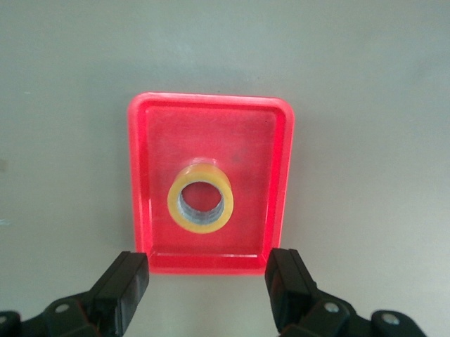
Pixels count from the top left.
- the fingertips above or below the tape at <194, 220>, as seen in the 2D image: below
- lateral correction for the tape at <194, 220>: left
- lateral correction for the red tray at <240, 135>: right
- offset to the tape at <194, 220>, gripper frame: 1.7 inches to the left, 2.6 inches down and 12.0 inches forward
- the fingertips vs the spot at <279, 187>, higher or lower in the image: lower
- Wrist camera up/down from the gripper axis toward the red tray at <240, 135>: up
